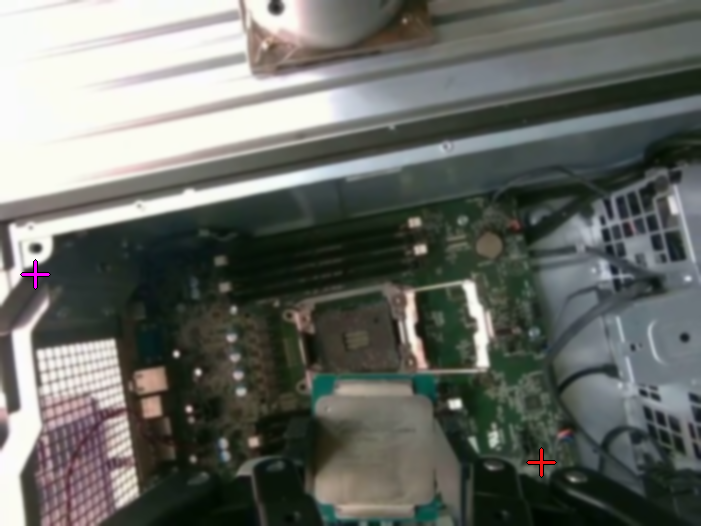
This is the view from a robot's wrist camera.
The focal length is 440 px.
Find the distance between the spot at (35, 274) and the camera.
The z-distance from the camera to the spot at (35, 274) is 20.1cm.

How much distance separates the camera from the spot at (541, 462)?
From where the picture was taken, the spot at (541, 462) is about 32.3cm away.

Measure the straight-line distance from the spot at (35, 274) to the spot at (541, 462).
A straight line from the spot at (35, 274) to the spot at (541, 462) would be 34.6cm long.

